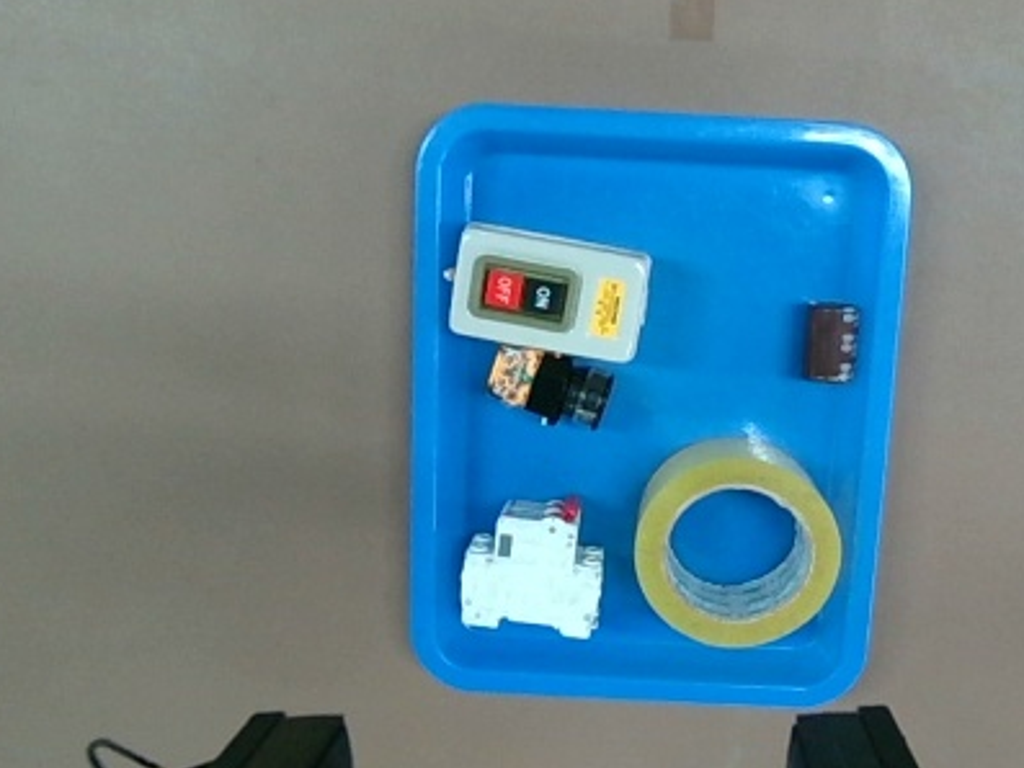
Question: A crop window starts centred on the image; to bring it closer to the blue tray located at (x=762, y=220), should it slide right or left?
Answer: right

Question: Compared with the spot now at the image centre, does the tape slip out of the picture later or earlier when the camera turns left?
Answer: earlier

